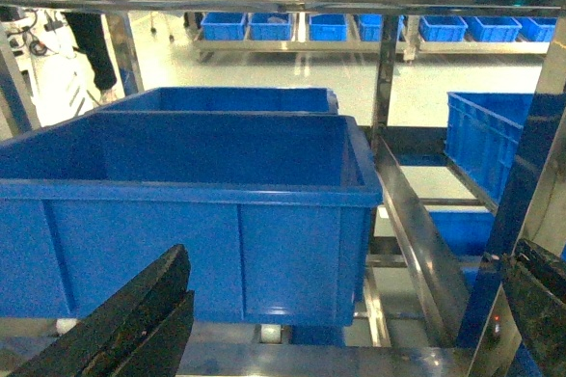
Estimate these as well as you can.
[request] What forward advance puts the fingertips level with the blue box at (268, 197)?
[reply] In the pointing direction, the distance still to close between the jaws and the blue box at (268, 197) is 21 centimeters.
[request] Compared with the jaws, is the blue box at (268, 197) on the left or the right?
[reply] Horizontally, the blue box at (268, 197) is offset from the gripper to the left.
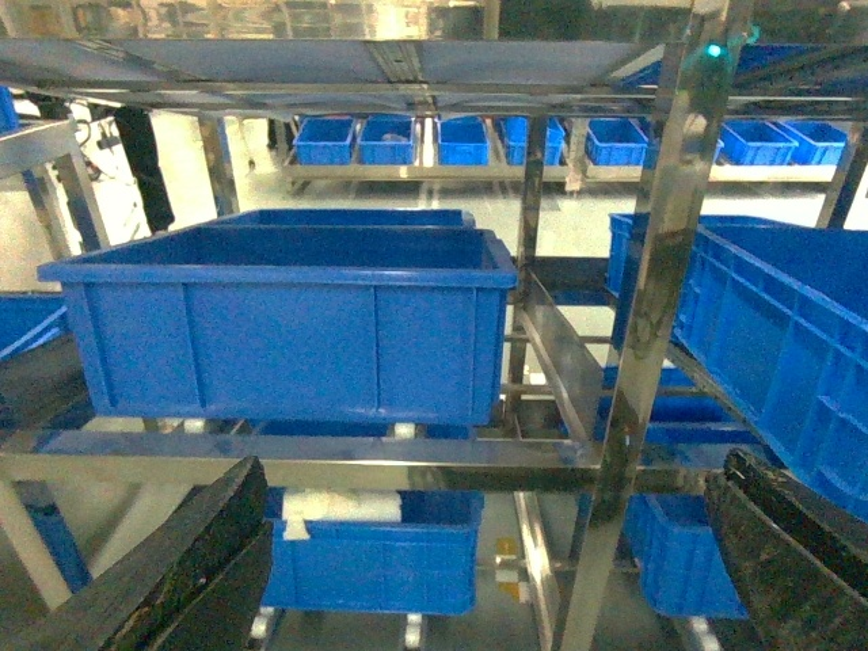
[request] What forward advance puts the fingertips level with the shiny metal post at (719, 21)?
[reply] In the pointing direction, the distance still to close between the jaws and the shiny metal post at (719, 21) is 32 centimeters.
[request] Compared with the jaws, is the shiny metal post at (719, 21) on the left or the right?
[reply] Horizontally, the shiny metal post at (719, 21) is offset from the gripper to the right.
